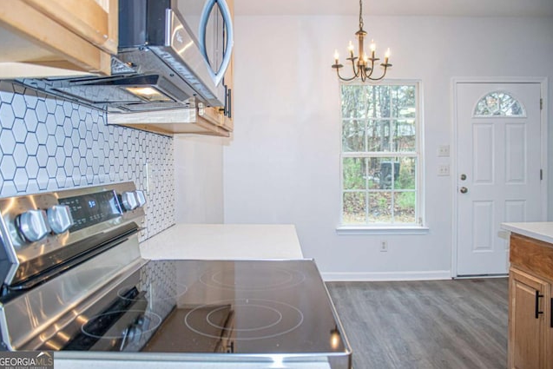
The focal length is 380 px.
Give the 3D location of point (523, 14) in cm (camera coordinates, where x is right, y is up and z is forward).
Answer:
(240, 165, 370)

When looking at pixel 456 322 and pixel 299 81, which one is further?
pixel 299 81

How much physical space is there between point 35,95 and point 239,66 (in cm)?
304

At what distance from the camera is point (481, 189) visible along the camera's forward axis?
12.6 ft

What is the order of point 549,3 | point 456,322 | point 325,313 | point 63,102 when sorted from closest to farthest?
point 325,313, point 63,102, point 456,322, point 549,3

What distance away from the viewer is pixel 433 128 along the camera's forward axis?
149 inches

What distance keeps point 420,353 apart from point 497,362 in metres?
0.40

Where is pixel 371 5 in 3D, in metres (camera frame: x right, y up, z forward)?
(0.87, 1.63, 3.46)

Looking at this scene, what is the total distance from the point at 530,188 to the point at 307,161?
228cm

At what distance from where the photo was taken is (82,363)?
61 cm

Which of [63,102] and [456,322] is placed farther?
[456,322]

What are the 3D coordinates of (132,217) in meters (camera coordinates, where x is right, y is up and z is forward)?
(-0.46, -0.10, 1.20)

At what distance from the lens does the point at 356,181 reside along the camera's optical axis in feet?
12.7

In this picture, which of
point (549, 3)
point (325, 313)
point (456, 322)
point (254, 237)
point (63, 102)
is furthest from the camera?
point (549, 3)

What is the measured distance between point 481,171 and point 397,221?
0.97m

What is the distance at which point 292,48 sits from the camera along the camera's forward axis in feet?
12.3

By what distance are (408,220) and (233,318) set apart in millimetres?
3458

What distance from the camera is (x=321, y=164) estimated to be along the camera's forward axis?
3790 millimetres

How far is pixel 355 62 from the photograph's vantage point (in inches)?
146

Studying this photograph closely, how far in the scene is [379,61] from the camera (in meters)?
3.68

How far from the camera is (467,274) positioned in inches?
151

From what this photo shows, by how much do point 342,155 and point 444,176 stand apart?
103 cm

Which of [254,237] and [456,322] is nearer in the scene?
[254,237]
